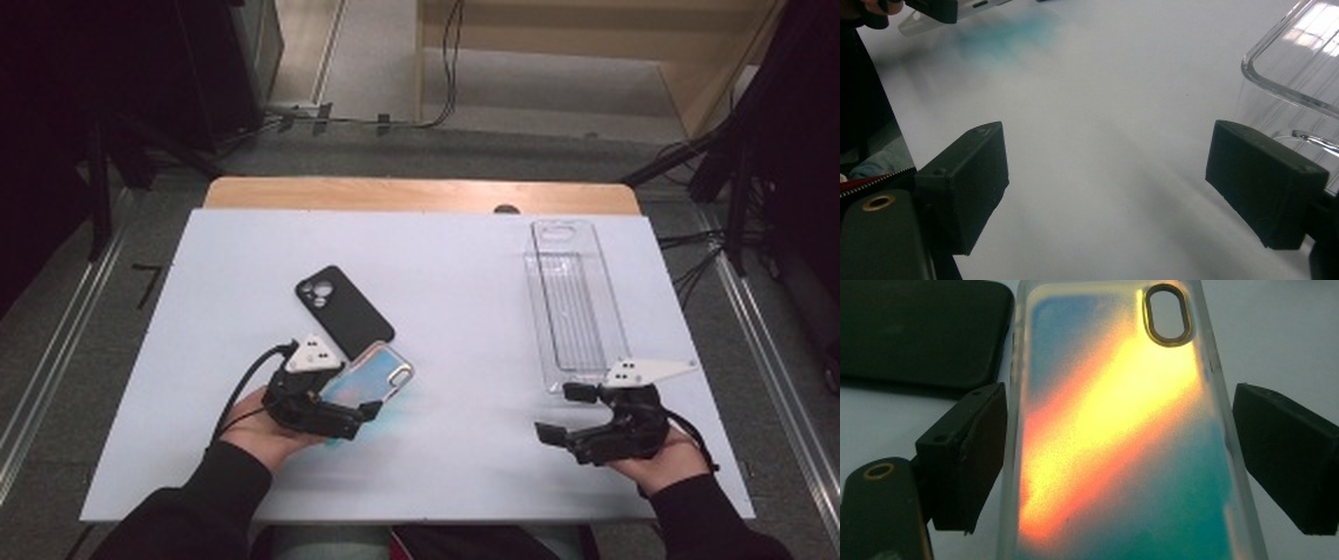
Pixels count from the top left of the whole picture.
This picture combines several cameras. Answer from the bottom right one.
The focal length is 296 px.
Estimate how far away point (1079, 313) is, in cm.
10.8
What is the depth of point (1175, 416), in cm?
8.9
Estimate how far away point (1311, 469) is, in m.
0.07
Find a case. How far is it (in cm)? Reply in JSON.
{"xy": [1107, 423], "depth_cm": 8.9}
